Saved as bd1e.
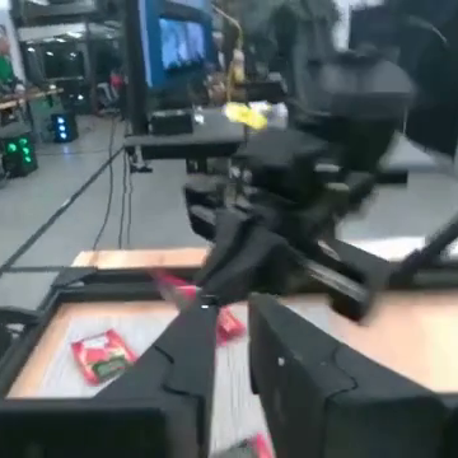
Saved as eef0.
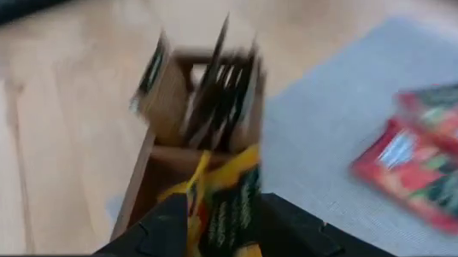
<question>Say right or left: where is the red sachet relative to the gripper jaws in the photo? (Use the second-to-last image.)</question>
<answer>Left.</answer>
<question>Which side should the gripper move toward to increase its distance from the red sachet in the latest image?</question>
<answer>Left.</answer>
